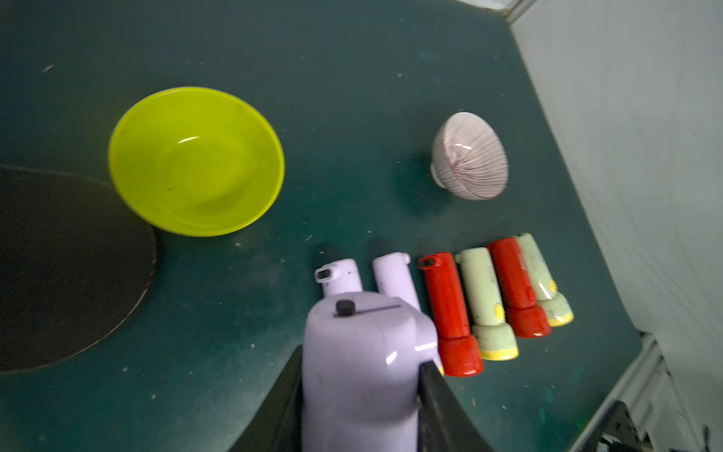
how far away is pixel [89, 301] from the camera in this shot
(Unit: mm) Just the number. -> 170
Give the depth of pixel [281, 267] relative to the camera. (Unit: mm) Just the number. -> 244
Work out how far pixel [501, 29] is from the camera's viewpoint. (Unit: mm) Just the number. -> 555
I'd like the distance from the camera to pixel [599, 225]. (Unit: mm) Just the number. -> 556
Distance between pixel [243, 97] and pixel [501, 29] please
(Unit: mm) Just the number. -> 587
